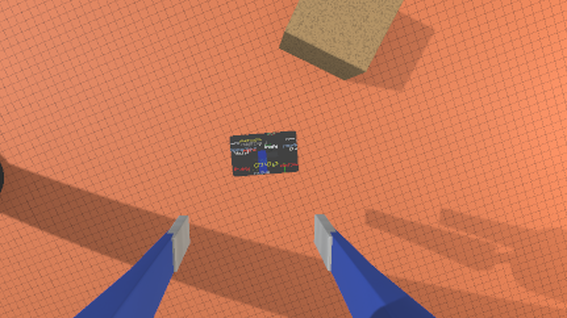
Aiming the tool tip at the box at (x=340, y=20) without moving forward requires 8.6 cm to the right and 16.2 cm up.
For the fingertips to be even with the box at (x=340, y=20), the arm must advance 10.8 cm.
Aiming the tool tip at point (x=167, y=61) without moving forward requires 10.5 cm to the left and 13.7 cm up.
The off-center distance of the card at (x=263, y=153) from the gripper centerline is 1.6 cm to the right.
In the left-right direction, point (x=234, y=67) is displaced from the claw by 2.1 cm to the left.
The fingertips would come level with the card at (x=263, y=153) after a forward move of 16.8 cm.
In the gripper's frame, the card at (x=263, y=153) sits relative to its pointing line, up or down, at 2.1 cm up.
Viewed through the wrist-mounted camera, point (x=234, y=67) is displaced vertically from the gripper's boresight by 12.9 cm up.
